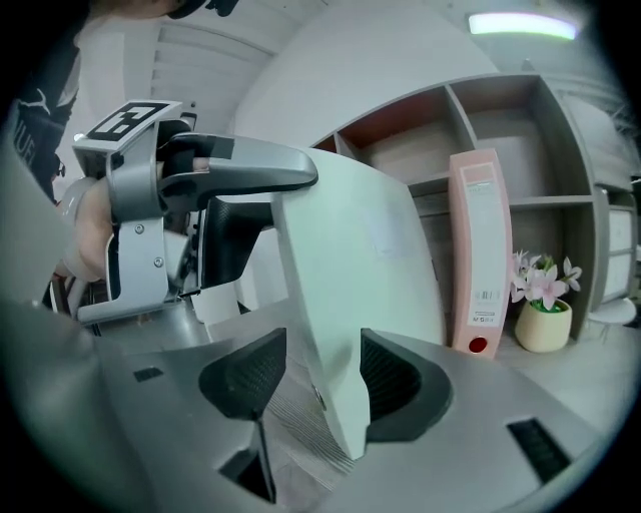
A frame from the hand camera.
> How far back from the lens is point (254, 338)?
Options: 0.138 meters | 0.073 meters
0.073 meters
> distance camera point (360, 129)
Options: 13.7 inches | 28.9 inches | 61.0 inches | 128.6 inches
13.7 inches
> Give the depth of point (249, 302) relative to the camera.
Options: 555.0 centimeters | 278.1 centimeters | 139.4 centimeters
139.4 centimeters
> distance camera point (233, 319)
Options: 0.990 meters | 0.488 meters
0.488 meters
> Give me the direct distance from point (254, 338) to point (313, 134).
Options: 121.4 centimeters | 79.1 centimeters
79.1 centimeters
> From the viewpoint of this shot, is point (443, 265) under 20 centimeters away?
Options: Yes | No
No
